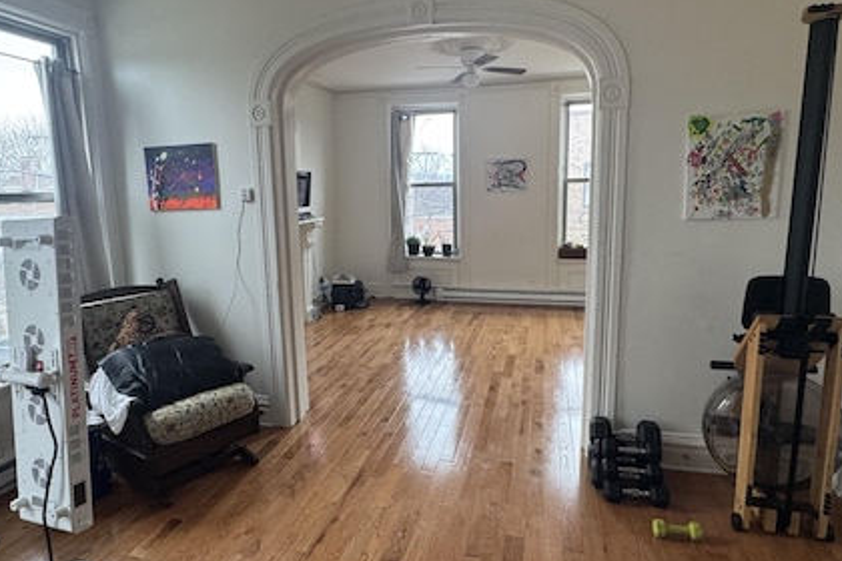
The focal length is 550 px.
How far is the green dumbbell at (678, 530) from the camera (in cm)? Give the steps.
Edges: (650, 527), (704, 532)
Physical size ≈ 23.0 cm
Size in the image = √((704 - 650)² + (532 - 527)²) = 54 px
Depth = focal length × physical size / size in the image = 550 × 23.0 / 54 = 234.3 cm
